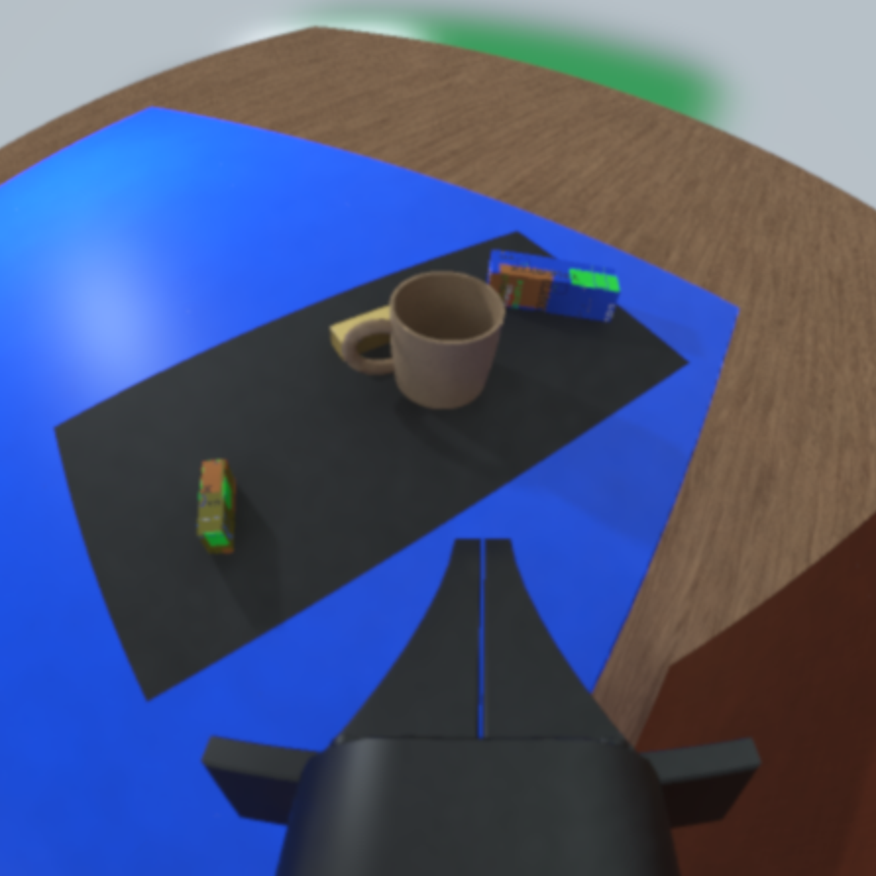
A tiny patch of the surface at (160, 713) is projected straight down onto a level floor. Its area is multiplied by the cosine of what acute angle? 0°.
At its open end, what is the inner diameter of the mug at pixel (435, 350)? 7.1 centimetres.
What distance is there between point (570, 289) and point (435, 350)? 16.6 centimetres.
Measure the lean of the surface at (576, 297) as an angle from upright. 0°.
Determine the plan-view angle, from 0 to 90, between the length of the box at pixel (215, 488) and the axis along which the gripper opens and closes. 77°.
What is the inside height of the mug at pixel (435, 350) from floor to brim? 6.2 centimetres.
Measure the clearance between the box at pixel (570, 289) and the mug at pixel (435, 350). 5.8 centimetres.
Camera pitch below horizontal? 52°.
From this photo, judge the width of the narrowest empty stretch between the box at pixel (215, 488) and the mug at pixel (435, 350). 10.5 centimetres.
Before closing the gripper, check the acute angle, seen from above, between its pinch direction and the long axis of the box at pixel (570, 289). 2°.
